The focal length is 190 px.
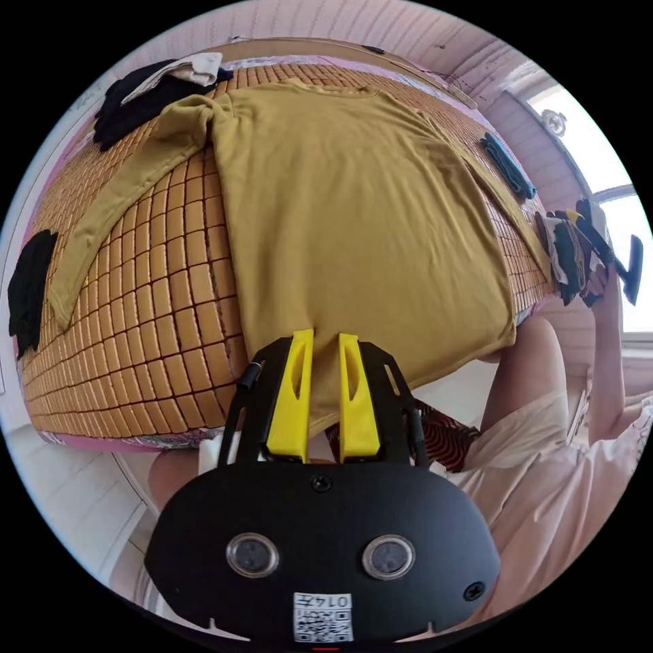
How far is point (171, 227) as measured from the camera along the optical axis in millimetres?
151

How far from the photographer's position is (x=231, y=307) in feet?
0.56

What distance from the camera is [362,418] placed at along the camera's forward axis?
71 mm

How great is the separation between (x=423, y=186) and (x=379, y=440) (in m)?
0.33

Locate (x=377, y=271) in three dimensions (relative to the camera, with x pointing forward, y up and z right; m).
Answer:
(0.201, 0.068, 0.052)

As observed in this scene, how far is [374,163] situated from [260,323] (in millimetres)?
266

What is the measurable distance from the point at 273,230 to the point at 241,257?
4.2 centimetres

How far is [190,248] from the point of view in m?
0.16

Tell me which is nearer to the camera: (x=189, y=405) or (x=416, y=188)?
(x=189, y=405)

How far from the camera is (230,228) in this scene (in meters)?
0.16

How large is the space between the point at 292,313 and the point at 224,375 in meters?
0.09

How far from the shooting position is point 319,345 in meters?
0.18

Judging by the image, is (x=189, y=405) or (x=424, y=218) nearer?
(x=189, y=405)

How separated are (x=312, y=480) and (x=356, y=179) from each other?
0.28m

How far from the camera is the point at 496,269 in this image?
25.8 centimetres

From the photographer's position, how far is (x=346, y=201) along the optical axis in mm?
192

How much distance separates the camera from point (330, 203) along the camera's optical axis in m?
0.19

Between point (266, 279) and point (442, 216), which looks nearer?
point (266, 279)

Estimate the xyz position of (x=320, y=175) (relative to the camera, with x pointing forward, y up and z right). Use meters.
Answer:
(0.185, 0.190, -0.012)

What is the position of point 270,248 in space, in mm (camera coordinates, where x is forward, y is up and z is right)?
(172, 83, -59)

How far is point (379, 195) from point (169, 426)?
1.220ft
